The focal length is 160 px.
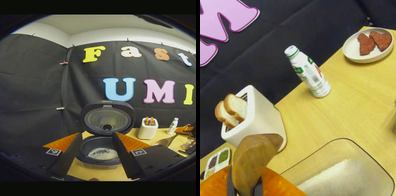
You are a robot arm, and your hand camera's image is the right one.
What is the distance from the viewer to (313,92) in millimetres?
524

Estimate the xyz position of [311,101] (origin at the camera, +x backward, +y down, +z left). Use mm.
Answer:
(-549, 14, -48)

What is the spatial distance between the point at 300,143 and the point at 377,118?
0.22m

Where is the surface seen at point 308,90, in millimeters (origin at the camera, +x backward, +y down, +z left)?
(-611, -32, -40)

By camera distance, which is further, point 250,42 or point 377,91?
point 250,42

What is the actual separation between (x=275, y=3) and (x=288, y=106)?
0.49 metres

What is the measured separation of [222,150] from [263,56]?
48.8cm

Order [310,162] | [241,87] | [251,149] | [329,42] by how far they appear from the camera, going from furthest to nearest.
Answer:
[329,42] → [241,87] → [310,162] → [251,149]

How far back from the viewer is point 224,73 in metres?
0.60

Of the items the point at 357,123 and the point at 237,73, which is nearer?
the point at 357,123

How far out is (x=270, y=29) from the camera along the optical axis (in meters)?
0.61

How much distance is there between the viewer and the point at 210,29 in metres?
0.51

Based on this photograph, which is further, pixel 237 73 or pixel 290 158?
pixel 237 73

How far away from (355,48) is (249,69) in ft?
1.48

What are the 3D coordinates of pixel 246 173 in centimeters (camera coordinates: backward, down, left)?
(-8.8, 5.6, 2.9)

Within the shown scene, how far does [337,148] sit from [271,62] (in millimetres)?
478

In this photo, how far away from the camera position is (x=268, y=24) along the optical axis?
0.60 metres

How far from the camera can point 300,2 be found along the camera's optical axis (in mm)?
617

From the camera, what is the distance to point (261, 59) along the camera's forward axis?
0.64 meters

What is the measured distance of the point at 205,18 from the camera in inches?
18.88

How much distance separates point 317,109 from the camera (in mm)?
507

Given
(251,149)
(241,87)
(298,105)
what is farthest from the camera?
(241,87)

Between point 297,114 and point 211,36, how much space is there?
475mm
